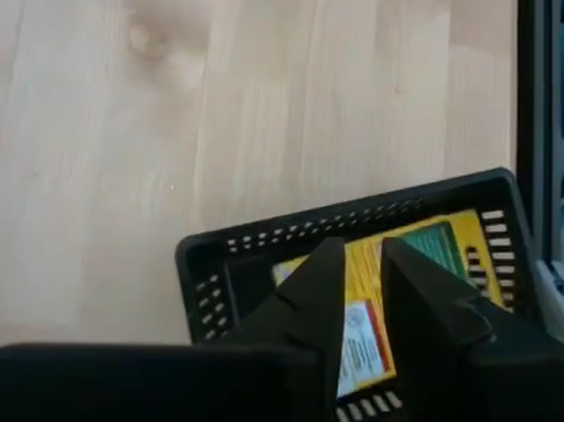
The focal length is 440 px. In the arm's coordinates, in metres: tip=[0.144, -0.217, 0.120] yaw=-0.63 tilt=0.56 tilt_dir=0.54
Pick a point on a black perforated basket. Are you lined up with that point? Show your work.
Black perforated basket: pixel (275, 236)
Spot straight below the gripper: (287, 255)
Error right in the picture ~ -0.009 m
Error up in the picture ~ 0.008 m
Picture right, in the arm's axes = (cos(yaw), sin(yaw)) = (cos(-0.63), sin(-0.63)) = (0.808, -0.589)
Picture up, in the arm's axes = (-sin(yaw), cos(yaw)) = (0.589, 0.808)
Move = error right * picture right + error up * picture up = -0.009 * (0.808, -0.589) + 0.008 * (0.589, 0.808) = (-0.003, 0.012) m
Goal = tip + move = (0.144, -0.217) + (-0.003, 0.012) = (0.141, -0.205) m
Length of the move = sqrt((-0.003)**2 + 0.012**2) = 0.012 m
Lined up (within 0.02 m)? 0.012 < 0.02, so yes
